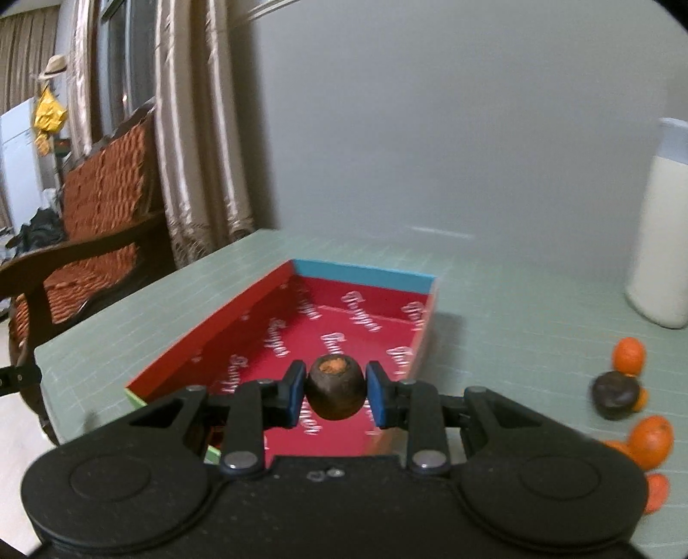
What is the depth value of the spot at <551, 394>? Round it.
Around 22 centimeters.
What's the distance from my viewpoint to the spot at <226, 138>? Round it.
Around 63 centimeters.
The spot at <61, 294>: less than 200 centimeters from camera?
Yes.
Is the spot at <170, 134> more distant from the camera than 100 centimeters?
No.
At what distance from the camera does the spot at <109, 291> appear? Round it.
Around 71 centimeters.
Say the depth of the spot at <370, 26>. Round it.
Around 43 centimeters.
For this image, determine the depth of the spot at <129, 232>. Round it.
Around 67 centimeters.
